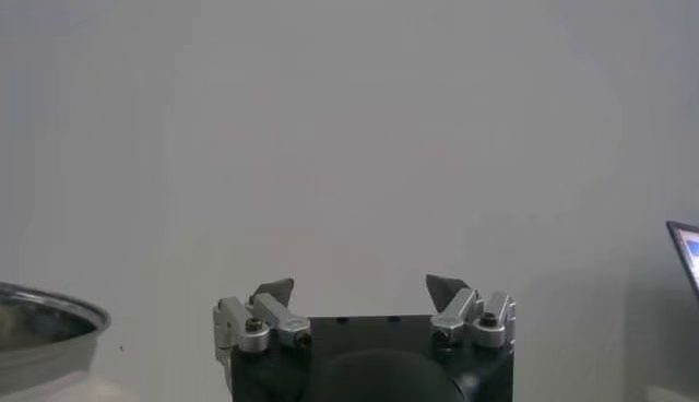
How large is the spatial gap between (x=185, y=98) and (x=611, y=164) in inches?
28.91

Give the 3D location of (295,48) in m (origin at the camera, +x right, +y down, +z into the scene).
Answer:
(-0.097, -0.271, 0.612)

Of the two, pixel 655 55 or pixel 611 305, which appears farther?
pixel 655 55

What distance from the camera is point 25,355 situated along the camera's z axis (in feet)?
0.615

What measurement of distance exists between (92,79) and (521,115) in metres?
0.724

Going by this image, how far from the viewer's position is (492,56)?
636mm

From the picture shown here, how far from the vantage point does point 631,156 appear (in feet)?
2.064

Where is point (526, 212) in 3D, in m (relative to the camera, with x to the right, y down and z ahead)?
(0.289, 0.008, 0.593)

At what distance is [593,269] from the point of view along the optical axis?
1.920ft

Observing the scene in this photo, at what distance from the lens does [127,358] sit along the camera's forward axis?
1.667ft

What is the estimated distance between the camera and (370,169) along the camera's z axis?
0.584m

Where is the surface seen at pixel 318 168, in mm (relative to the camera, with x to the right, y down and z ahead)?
(-54, -62, 578)

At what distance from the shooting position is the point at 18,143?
56.2cm

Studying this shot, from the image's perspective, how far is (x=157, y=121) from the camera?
57.8 centimetres

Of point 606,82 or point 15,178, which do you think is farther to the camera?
point 606,82

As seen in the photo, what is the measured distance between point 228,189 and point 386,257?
26.8 centimetres

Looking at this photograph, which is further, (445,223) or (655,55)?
(655,55)

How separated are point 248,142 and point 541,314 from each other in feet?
1.769

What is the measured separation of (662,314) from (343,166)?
574 millimetres

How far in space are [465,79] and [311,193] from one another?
0.334 meters

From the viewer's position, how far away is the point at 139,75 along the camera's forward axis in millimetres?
590
